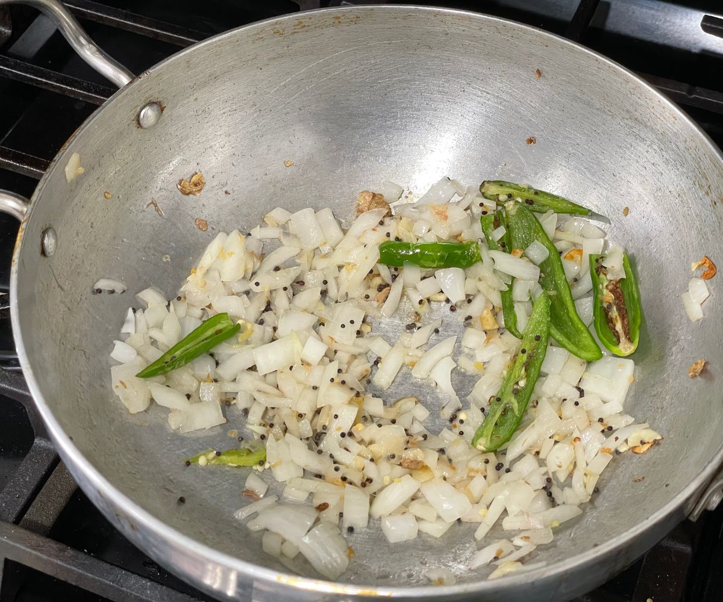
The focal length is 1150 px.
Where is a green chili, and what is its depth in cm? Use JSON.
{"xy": [517, 383], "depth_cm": 43.6}
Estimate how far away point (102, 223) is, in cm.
44.8
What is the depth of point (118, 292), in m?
0.452
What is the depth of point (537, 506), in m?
0.409
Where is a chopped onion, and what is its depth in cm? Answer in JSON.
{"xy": [325, 550], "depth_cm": 39.2}
